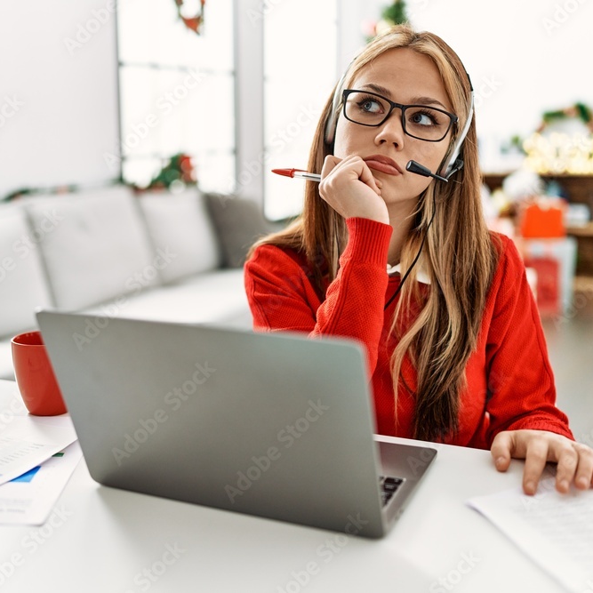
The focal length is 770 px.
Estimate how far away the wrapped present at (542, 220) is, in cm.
489.1
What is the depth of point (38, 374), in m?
1.09
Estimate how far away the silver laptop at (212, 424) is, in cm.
74.6
